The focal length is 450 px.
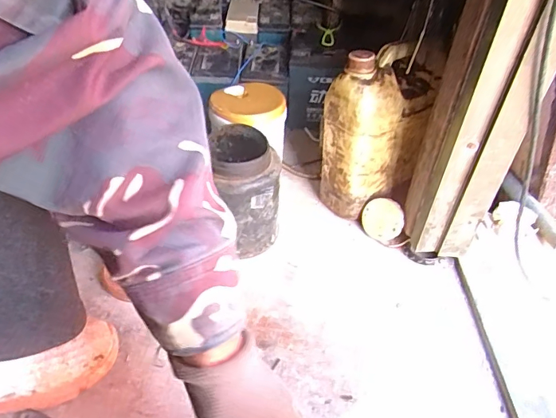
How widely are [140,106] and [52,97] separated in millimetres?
53

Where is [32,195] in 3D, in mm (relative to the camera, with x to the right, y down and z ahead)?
(-162, -9, 298)

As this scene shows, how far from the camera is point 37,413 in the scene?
20.36 inches

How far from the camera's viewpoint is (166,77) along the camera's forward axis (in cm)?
30.7

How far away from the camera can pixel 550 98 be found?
730mm

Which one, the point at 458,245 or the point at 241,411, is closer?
the point at 241,411

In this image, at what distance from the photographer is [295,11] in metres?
1.069

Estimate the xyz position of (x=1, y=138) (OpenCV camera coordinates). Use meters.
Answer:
(-0.157, -0.040, 0.256)

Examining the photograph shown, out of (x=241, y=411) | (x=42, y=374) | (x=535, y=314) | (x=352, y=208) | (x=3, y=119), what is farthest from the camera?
(x=352, y=208)

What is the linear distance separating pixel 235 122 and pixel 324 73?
0.930ft

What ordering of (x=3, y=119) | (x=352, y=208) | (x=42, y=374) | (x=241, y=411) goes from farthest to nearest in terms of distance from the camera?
(x=352, y=208)
(x=42, y=374)
(x=241, y=411)
(x=3, y=119)

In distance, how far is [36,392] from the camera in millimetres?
507

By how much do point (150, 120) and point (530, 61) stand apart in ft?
1.321

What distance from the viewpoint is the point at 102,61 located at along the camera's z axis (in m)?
0.269

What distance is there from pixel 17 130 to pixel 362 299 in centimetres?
51.8

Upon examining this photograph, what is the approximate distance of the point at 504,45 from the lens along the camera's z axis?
48.1 cm

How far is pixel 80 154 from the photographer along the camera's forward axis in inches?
11.51

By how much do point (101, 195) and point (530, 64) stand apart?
1.465 feet

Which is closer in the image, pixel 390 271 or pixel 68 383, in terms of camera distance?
pixel 68 383

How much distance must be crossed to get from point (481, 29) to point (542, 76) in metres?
0.083

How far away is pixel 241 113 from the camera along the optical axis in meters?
0.721

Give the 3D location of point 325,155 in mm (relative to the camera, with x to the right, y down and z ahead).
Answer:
(79, -89, 758)

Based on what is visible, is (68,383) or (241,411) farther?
(68,383)
